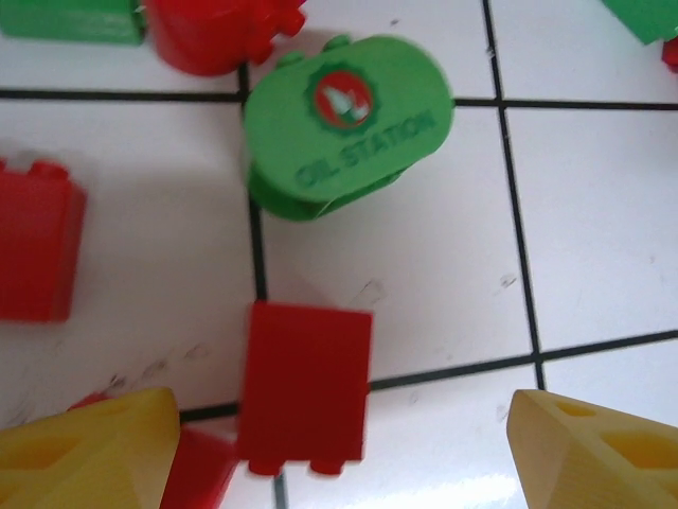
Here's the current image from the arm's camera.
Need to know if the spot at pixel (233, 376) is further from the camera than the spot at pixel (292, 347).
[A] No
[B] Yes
B
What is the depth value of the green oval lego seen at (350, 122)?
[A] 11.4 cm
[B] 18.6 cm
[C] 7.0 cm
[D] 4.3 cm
A
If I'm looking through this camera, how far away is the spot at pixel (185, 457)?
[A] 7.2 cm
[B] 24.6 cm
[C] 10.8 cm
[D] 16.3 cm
C
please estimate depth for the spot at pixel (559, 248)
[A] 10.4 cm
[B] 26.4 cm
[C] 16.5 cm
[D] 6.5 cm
C
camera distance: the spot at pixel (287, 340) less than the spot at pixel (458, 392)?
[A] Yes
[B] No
A
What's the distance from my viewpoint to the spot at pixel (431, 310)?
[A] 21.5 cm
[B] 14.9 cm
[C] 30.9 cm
B
